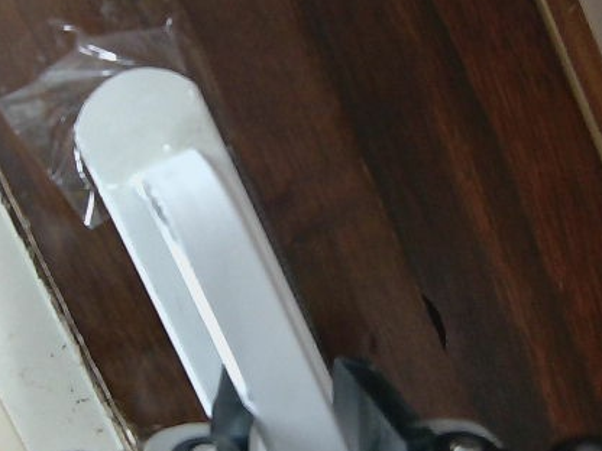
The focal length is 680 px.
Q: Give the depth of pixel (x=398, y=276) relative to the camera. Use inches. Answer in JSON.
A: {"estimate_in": 7.5}
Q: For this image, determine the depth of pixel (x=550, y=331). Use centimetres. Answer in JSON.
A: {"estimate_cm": 24.6}
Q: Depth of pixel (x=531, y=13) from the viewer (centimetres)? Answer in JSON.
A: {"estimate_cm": 23.9}
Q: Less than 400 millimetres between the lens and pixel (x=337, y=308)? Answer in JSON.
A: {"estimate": true}
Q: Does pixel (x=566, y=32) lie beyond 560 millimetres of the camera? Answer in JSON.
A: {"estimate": false}
